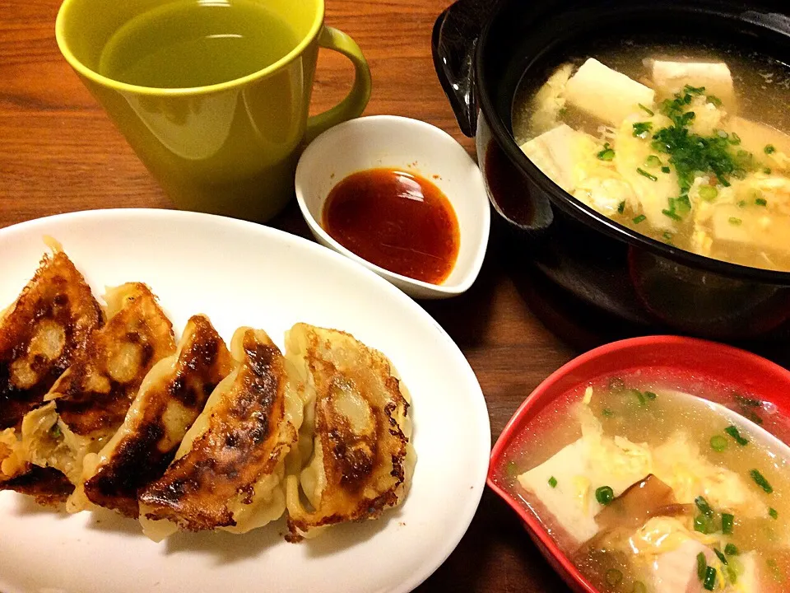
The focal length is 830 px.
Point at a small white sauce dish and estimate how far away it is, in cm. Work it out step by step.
Location: (406, 158)
Edges: (318, 137), (487, 242)
Span in pixels = sqrt((487 - 318)**2 + (242 - 137)**2) = 199 px
Real span ~ 9.9 cm
Depth = focal length * real span / span in pixels = 830 * 9.9 / 199 = 41.3 cm
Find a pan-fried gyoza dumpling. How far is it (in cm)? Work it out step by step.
Location: (346, 432)
Edges: (343, 332), (350, 520)
Span in pixels = sqrt((350 - 343)**2 + (520 - 332)**2) = 188 px
Real span ~ 7.2 cm
Depth = focal length * real span / span in pixels = 830 * 7.2 / 188 = 31.8 cm
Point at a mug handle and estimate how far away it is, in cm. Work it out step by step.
Location: (355, 91)
Edges: (336, 123), (350, 38)
Span in pixels = sqrt((350 - 336)**2 + (123 - 38)**2) = 86 px
Real span ~ 4.2 cm
Depth = focal length * real span / span in pixels = 830 * 4.2 / 86 = 40.5 cm
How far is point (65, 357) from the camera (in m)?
0.334
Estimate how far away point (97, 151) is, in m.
0.433
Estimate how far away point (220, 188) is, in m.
0.378
